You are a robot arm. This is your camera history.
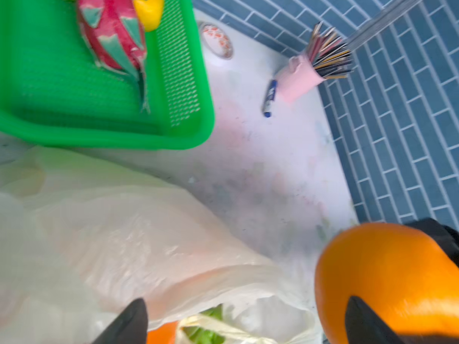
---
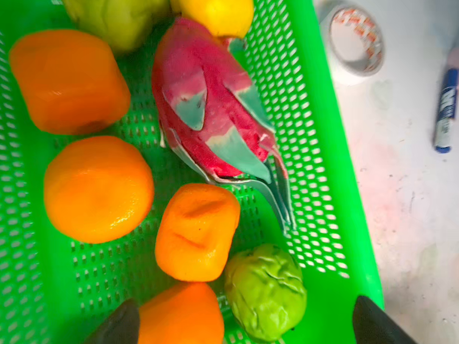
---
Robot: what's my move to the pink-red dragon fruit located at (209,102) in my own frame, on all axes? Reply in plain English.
23 mm to the left, 42 mm up and 116 mm forward in the gripper frame.
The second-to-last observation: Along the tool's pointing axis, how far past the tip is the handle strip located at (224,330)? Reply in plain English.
123 mm or so.
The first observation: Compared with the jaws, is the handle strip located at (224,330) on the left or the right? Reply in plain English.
Left, I think.
